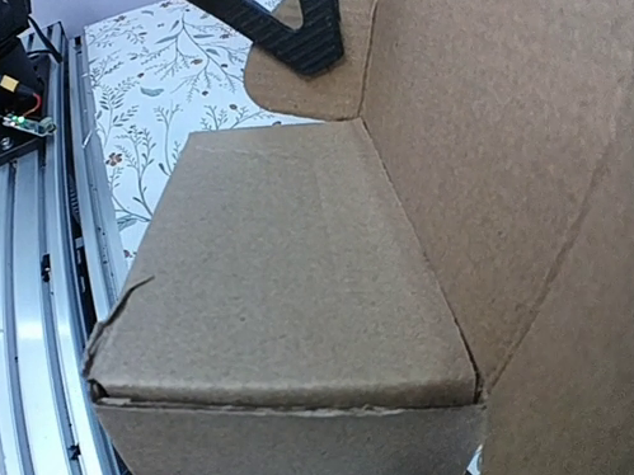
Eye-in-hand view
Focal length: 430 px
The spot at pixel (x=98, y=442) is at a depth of 18.2 centimeters.
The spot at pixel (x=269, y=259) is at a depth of 7.3 centimeters.
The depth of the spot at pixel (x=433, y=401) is 5.2 centimeters.
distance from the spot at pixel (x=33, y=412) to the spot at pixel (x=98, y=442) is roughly 4.5 centimeters
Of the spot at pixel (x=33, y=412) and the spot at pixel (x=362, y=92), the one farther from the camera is the spot at pixel (x=33, y=412).
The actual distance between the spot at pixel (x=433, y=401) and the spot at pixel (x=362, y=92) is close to 10.2 centimeters.
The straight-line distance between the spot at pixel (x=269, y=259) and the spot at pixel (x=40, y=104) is 38.8 centimeters.
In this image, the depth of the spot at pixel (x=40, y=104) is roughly 33.8 centimeters.
